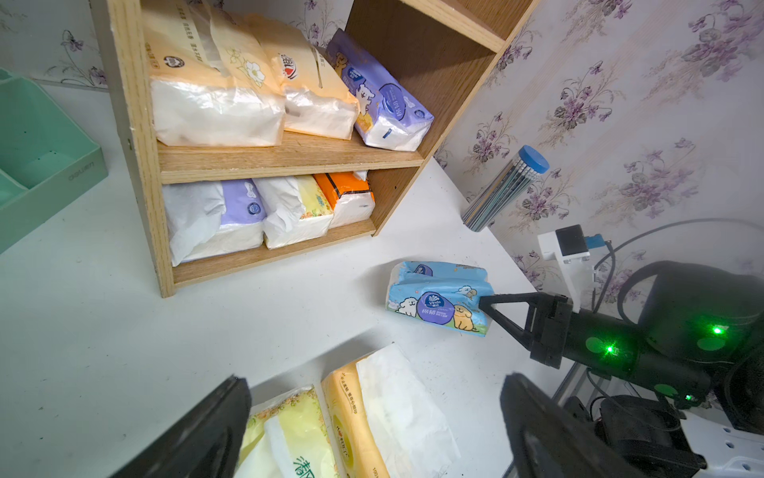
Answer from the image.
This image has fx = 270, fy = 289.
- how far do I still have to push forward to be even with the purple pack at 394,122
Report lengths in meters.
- 0.271 meters
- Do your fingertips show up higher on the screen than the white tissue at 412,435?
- yes
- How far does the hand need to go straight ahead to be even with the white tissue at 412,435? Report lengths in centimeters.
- 9.6 centimeters
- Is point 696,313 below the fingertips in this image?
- no
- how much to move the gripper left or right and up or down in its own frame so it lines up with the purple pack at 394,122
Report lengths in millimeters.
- right: 20 millimeters; up: 58 millimeters
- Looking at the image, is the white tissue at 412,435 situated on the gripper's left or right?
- right
